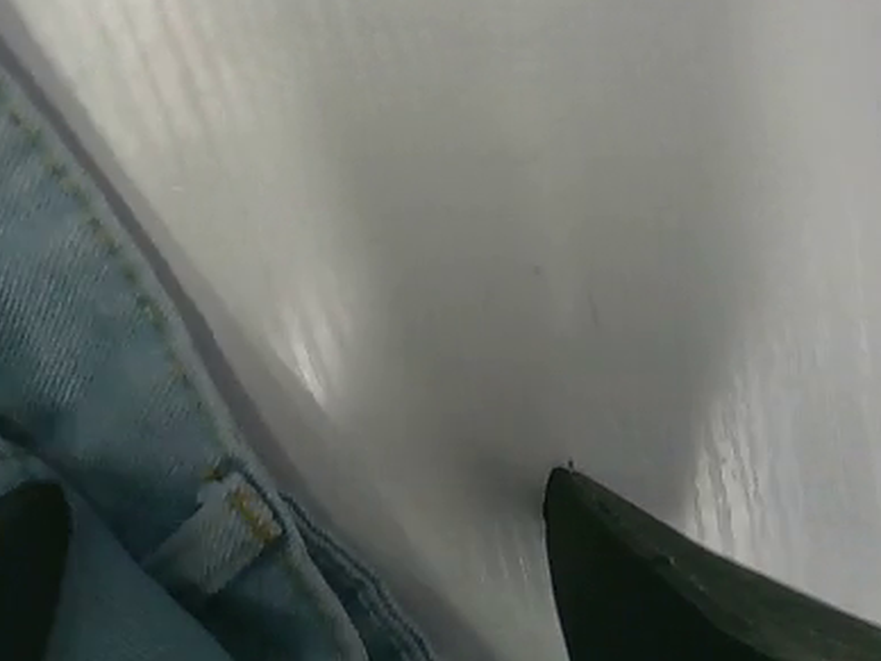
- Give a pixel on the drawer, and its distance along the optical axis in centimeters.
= not in frame
- Does this frame include the denim waistband? Return a boolean.
= true
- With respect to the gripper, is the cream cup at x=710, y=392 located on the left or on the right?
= no cream cup in view
